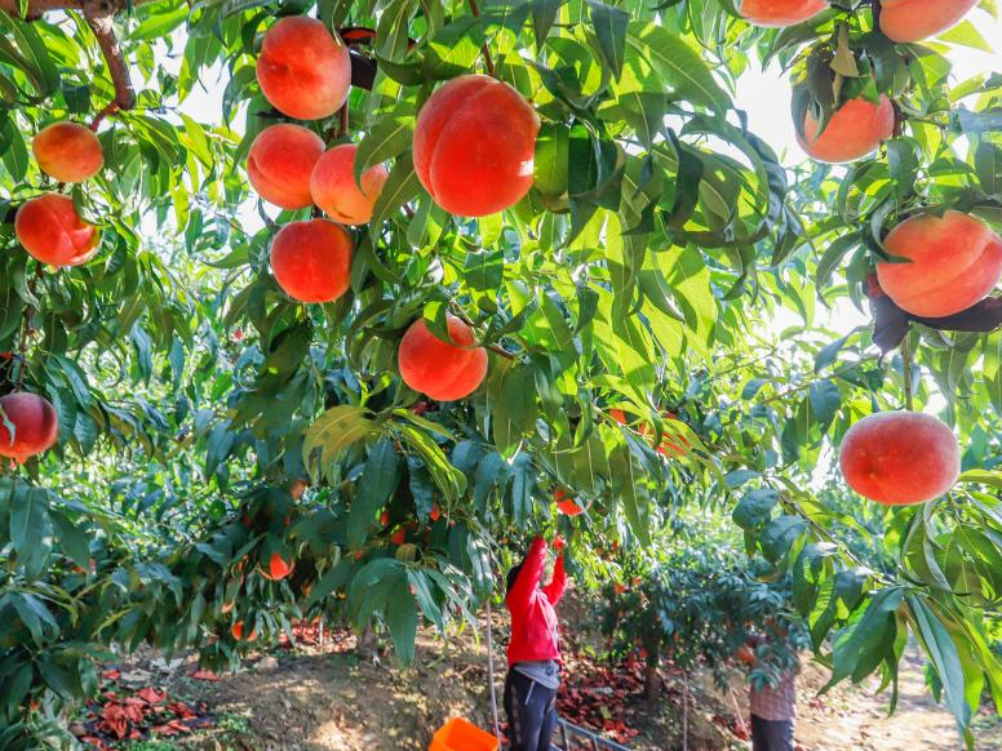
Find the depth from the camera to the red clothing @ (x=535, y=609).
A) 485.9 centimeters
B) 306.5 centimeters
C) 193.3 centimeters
A)
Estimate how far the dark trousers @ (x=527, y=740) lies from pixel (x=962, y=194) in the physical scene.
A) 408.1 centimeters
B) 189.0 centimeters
A)
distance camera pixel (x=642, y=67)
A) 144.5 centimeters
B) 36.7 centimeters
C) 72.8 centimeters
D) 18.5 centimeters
A)
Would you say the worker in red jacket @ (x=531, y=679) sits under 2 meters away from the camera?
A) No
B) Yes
A)
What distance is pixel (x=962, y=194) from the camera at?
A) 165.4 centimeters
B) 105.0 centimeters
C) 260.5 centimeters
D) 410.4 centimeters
A)
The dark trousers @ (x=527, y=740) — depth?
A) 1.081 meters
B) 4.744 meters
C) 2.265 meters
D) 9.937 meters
B)
